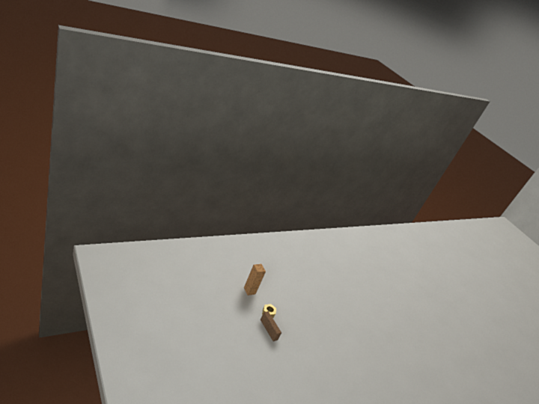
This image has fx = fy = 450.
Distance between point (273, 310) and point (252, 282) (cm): 7.1 cm
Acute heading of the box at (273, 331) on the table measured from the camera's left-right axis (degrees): 60 degrees
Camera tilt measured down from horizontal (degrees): 33 degrees
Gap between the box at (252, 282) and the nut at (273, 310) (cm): 3.9 cm
